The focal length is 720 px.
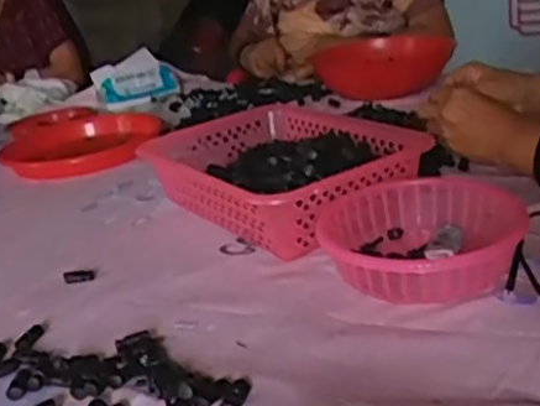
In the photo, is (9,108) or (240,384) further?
(9,108)

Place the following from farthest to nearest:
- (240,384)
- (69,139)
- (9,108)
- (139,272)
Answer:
(9,108)
(69,139)
(139,272)
(240,384)

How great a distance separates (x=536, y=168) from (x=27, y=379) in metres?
0.520

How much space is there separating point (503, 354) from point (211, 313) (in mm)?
229

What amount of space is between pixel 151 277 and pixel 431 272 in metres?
0.266

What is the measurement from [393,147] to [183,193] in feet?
0.743

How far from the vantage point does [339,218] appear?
64.6 centimetres

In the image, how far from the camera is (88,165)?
3.317 ft

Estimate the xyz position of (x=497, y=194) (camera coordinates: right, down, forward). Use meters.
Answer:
(0.192, -0.007, 0.609)

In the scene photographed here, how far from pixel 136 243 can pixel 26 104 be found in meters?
0.776

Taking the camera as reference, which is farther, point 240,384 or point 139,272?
point 139,272

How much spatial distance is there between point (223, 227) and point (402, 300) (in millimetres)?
235

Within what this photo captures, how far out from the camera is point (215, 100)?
4.015 feet

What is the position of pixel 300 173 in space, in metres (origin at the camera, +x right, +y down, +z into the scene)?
(0.029, -0.028, 0.687)

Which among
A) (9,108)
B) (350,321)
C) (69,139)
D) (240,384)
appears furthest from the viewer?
(9,108)

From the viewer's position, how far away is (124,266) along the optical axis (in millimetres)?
691

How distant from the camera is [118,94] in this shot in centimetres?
129.4

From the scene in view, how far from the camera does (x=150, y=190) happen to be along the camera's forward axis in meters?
0.882

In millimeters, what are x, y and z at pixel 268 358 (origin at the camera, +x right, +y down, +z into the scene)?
(-1, 109, 509)

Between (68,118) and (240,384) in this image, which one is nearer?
(240,384)

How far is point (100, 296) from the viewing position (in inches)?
25.45

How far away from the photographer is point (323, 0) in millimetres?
1390

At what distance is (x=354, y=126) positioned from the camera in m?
0.792
